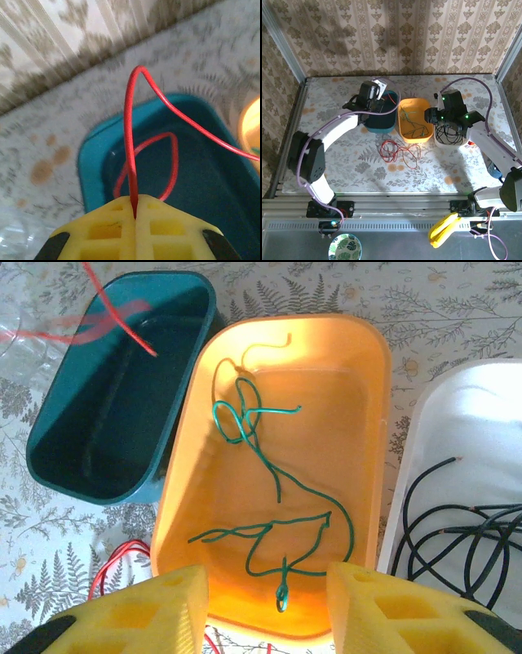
| the spot at pixel [154, 584] depth estimate | 0.08 metres. |
| the orange bin seen at [175, 498] depth estimate | 0.26 metres. |
| the spot at pixel [88, 562] depth estimate | 0.34 metres. |
| the spot at pixel [183, 451] depth estimate | 0.27 metres. |
| the spot at pixel [331, 325] depth estimate | 0.26 metres. |
